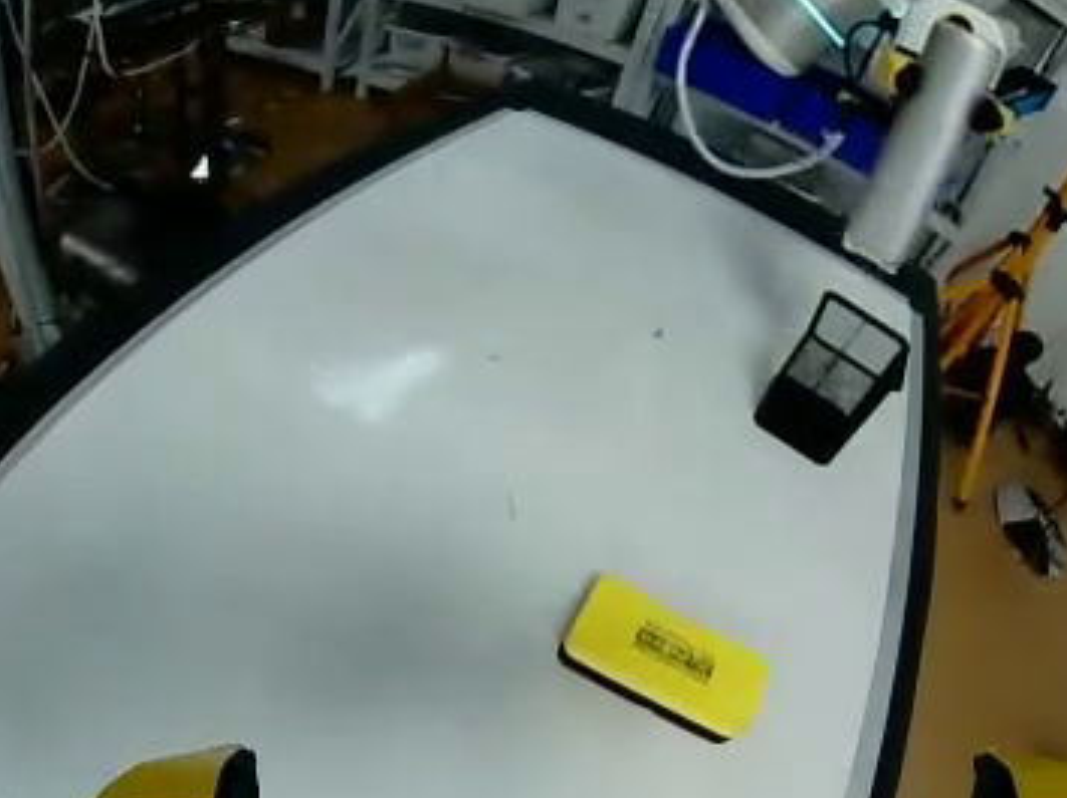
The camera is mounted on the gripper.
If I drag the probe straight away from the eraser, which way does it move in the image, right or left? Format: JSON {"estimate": "right"}
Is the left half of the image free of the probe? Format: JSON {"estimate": "yes"}
